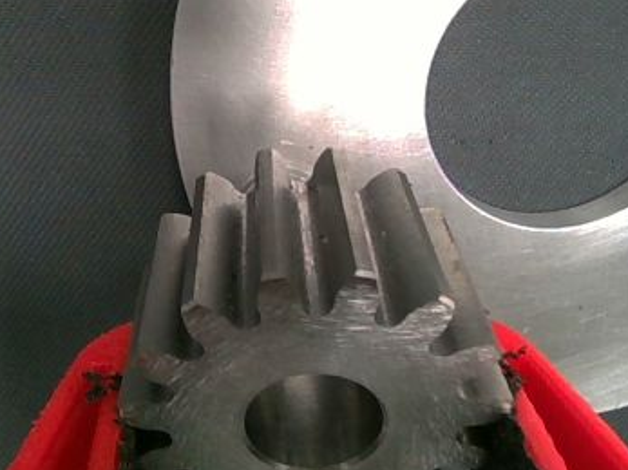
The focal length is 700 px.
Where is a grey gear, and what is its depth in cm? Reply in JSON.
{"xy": [317, 358], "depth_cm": 7.0}
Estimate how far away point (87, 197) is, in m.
0.13
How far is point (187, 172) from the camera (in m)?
0.12
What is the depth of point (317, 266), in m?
0.07
